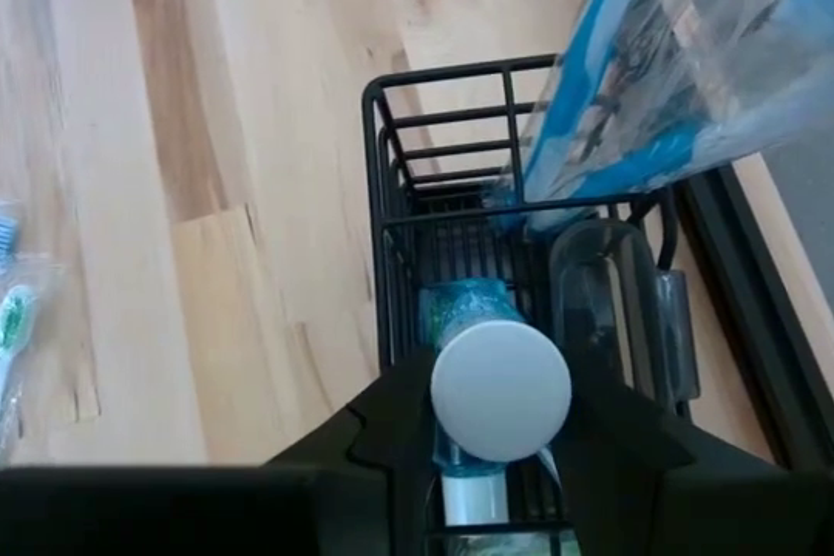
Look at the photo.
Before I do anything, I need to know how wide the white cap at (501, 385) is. 2.2cm
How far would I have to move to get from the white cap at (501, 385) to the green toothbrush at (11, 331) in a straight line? 24.7cm
